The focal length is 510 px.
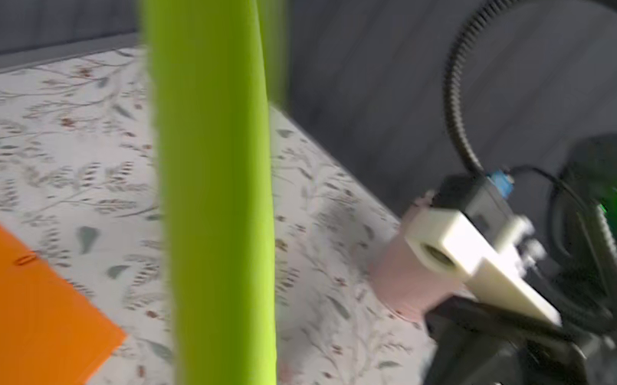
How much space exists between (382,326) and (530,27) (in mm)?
385

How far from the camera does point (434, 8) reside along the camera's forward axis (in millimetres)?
698

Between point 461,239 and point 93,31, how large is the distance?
1.912 feet

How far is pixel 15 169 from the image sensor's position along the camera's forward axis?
0.452m

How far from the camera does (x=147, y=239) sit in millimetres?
480

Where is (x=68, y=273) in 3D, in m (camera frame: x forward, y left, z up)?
(0.415, 0.201, -0.064)

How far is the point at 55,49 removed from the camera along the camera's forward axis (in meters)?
0.594

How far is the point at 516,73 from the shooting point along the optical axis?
2.224 ft

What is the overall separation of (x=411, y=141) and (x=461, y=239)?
20.04 inches

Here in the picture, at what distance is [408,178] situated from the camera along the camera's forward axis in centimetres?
79.1

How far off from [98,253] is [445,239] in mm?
308

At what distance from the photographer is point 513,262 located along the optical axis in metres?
0.289

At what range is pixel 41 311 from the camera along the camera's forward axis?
379mm

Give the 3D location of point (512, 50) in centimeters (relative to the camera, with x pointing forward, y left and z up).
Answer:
(67.3, -25.1, 16.6)

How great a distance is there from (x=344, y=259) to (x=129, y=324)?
0.279 metres

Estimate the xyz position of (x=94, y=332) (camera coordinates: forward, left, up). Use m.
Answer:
(0.391, 0.169, -0.104)

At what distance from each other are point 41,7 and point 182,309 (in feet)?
2.005

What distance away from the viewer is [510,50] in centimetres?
67.4
